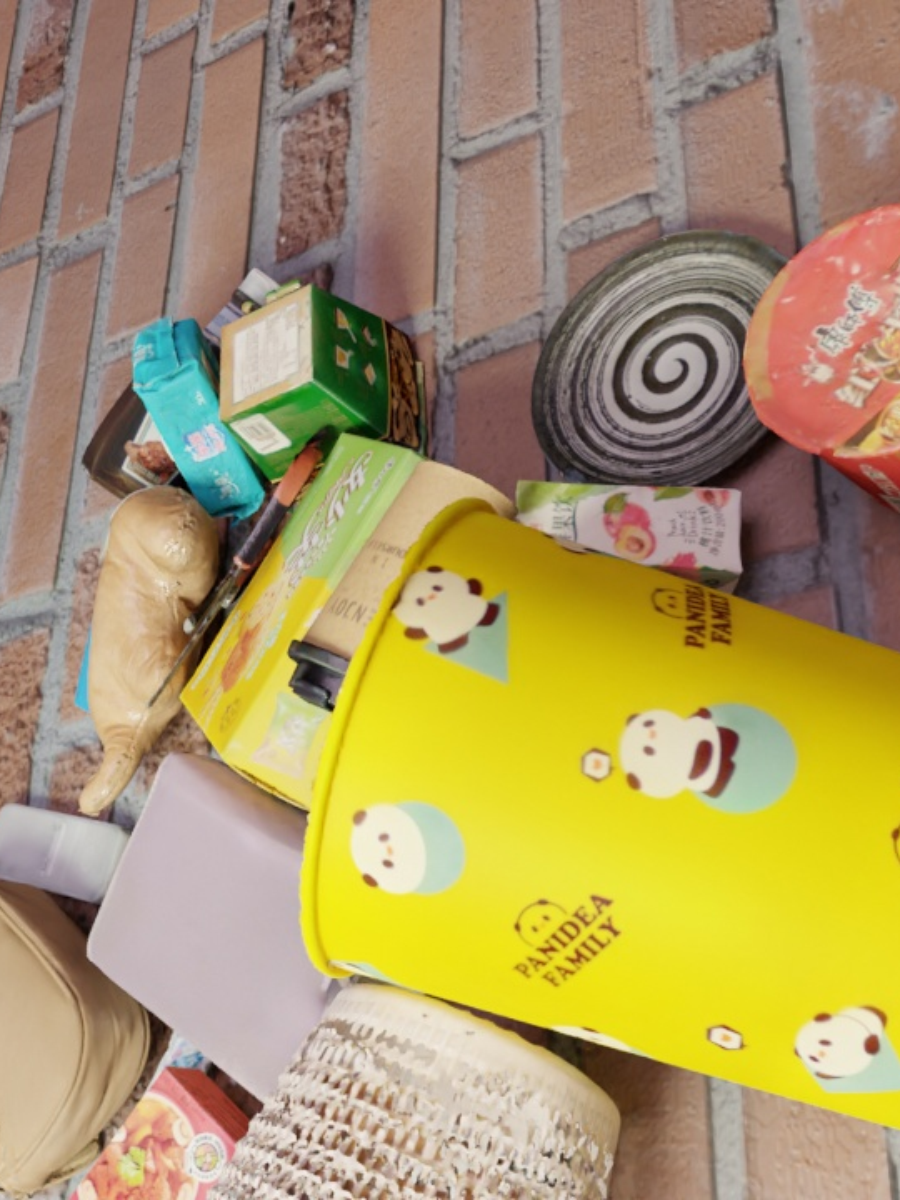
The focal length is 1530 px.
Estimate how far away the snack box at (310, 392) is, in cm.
102.9
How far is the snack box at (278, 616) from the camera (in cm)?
92.7
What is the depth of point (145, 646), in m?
1.002
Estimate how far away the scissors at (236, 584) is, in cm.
97.0
